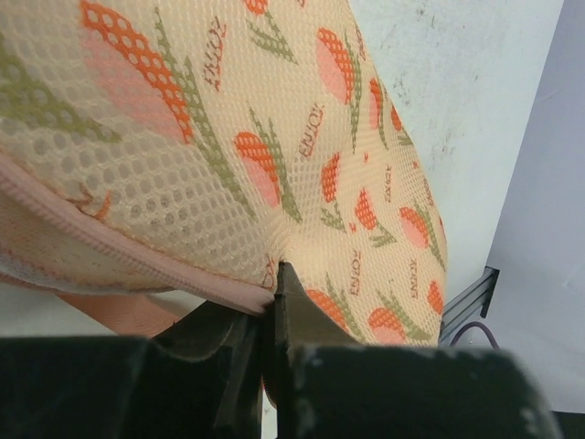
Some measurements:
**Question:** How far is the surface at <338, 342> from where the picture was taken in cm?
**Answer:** 7.5 centimetres

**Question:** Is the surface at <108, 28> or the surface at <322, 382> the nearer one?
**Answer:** the surface at <322, 382>

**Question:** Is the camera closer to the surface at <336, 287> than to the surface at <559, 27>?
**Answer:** yes

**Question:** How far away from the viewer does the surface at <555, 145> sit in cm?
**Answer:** 57.2 centimetres

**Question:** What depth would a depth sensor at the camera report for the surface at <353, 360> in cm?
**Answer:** 3.2 centimetres

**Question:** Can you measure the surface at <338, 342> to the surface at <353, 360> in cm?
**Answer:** 4.4 centimetres

